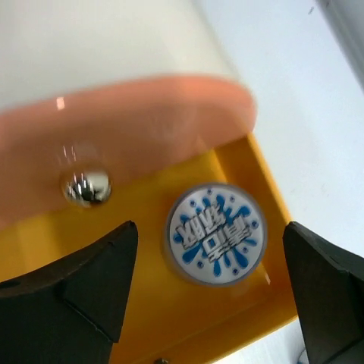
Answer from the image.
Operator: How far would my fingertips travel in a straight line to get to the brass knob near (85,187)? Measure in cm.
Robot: The gap is 6.1 cm.
